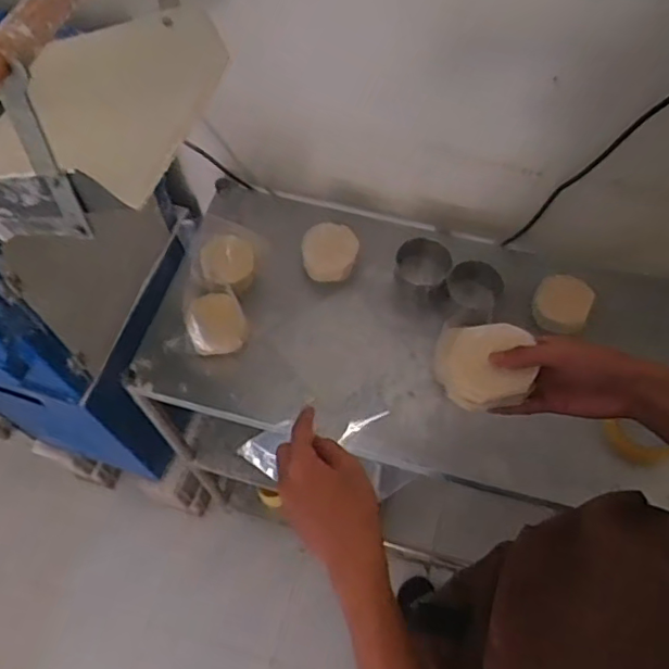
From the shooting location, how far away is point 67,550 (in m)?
1.603

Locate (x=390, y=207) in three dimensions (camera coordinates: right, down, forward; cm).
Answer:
(9.1, -20.6, 100.4)

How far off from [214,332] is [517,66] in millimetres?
508

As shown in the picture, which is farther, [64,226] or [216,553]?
[216,553]

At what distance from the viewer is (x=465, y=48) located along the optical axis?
672mm

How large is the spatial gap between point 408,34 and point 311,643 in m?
1.291

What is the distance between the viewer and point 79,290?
3.172ft

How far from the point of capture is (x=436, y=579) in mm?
1497

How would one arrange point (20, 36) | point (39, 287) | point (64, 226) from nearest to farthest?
point (20, 36) < point (64, 226) < point (39, 287)

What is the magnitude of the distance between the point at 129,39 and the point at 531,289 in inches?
27.28

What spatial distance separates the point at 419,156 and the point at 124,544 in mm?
1167

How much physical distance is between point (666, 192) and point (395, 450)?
49.5 centimetres

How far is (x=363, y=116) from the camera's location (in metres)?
0.836

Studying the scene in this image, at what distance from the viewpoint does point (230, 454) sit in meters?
1.175

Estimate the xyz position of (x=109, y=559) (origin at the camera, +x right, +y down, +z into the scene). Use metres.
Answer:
(-0.543, 0.543, 1.488)

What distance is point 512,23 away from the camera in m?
0.615

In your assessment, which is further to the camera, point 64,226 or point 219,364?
point 219,364

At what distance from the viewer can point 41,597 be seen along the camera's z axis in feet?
4.896

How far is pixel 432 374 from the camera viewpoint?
34.22 inches

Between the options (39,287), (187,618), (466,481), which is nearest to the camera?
(466,481)

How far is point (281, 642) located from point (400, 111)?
1.197 meters

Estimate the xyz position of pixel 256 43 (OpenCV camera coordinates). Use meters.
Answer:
(-0.102, -0.380, 0.808)

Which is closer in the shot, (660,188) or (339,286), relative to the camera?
(660,188)
